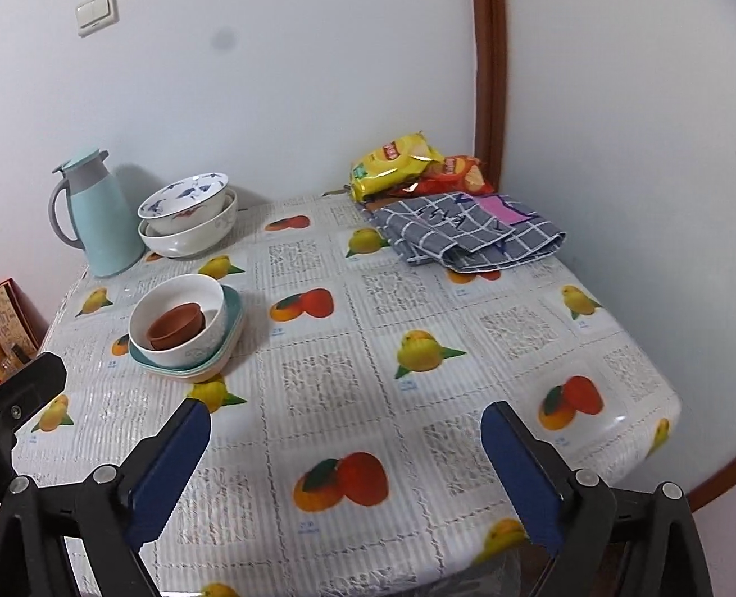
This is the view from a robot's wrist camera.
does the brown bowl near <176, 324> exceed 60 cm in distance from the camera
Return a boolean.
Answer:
False
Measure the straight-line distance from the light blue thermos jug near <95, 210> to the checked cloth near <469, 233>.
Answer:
64.2 cm
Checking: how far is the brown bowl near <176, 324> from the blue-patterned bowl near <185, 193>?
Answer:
38.6 cm
